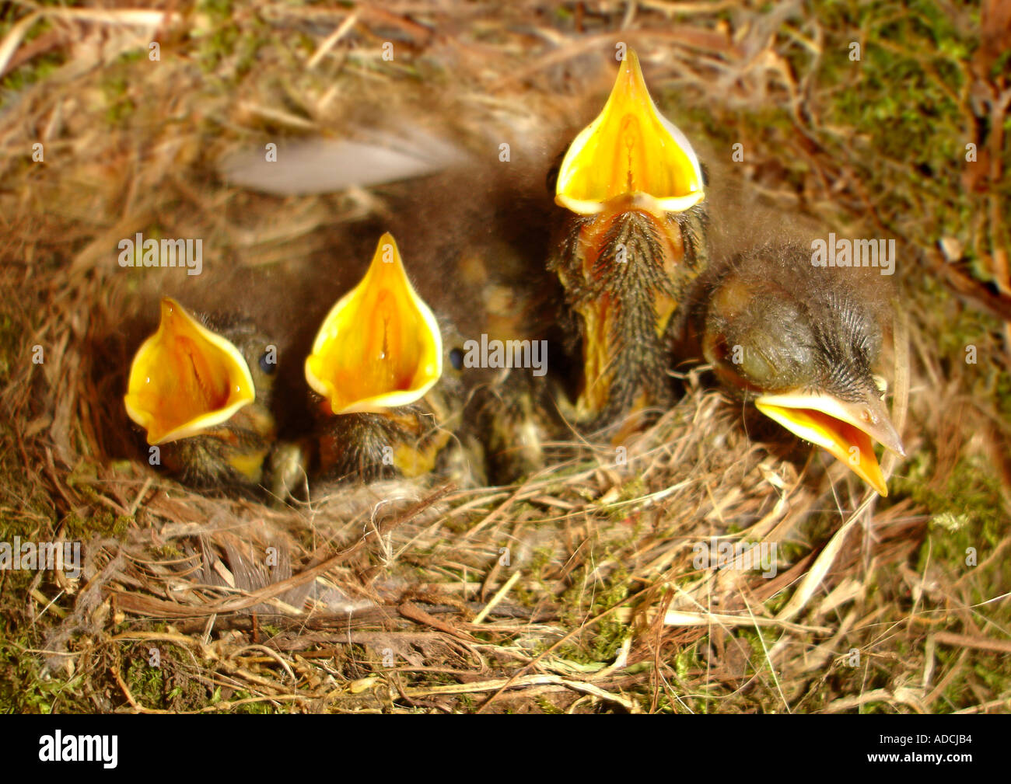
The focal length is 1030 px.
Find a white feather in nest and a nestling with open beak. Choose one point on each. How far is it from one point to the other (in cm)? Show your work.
White feather in nest: pixel (341, 162), depth ≈ 15.2 cm
Nestling with open beak: pixel (627, 248), depth ≈ 11.2 cm
Difference across the image ≈ 4.2 cm
Depth difference = 15.2 - 11.2 = 4.0 cm
Distance = √(difference across the image² + depth difference²) = √(4.2² + 4.0²) = 5.8 cm
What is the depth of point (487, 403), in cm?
12.9
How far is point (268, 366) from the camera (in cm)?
12.0
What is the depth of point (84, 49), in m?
0.150
